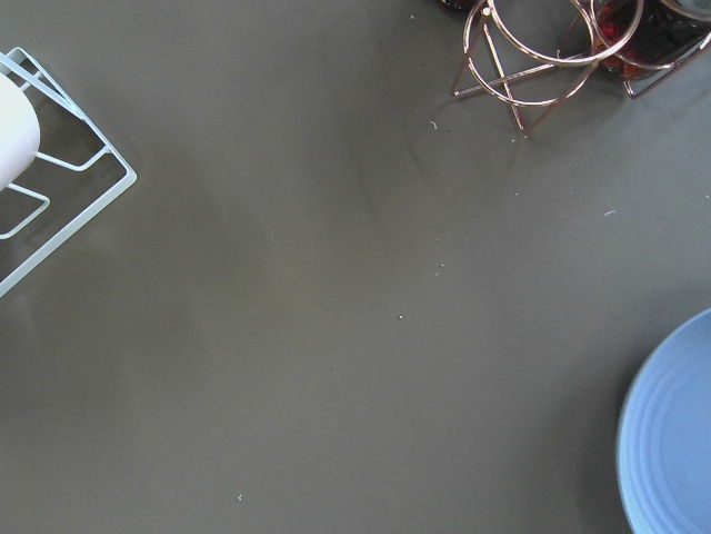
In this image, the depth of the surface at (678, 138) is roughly 15 inches.
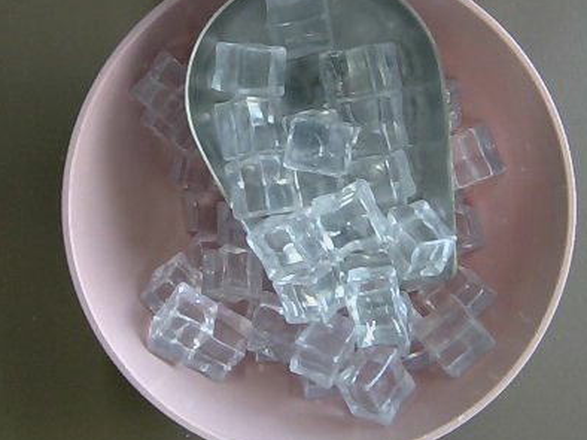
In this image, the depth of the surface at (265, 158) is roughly 11 inches.
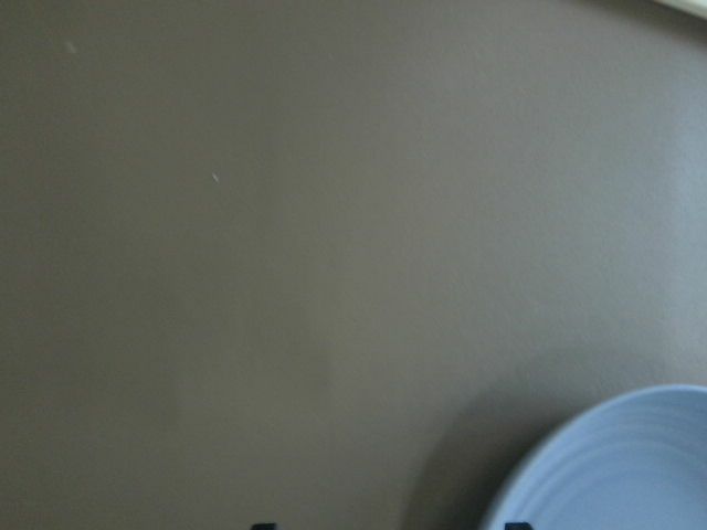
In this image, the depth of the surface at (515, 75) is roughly 10 inches.
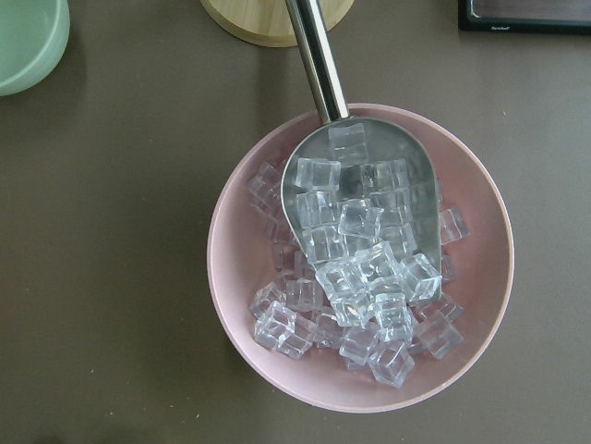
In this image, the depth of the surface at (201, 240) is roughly 14 inches.
